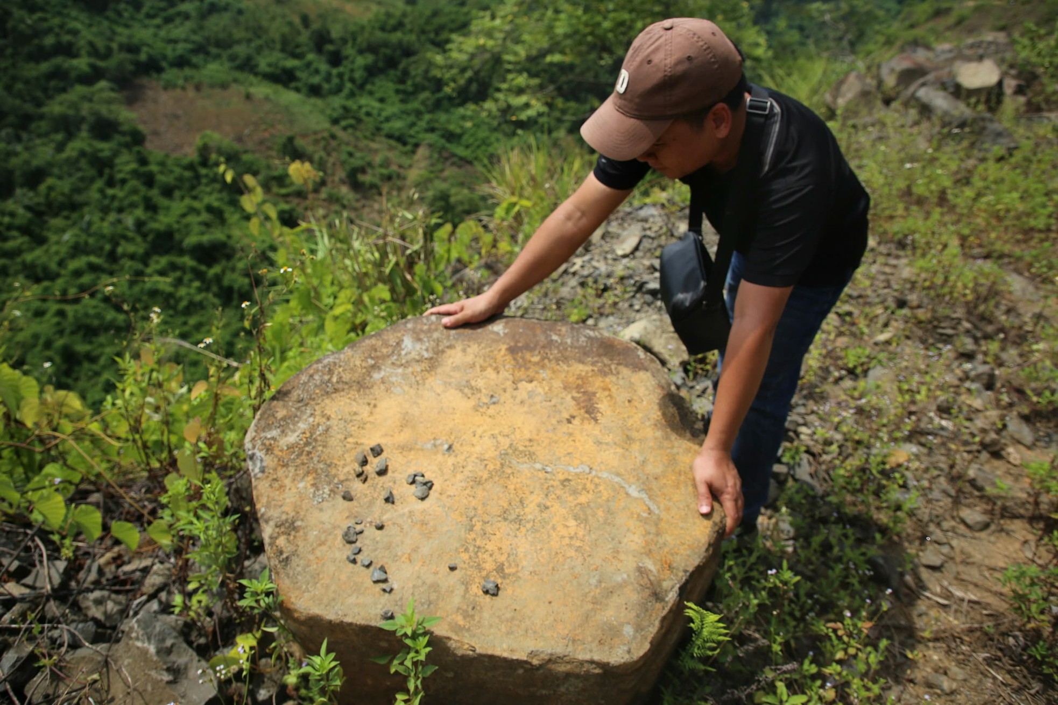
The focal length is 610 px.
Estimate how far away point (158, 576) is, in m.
2.168
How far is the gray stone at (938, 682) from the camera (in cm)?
209.8
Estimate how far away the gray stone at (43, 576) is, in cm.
210.9
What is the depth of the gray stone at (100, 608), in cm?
209.4
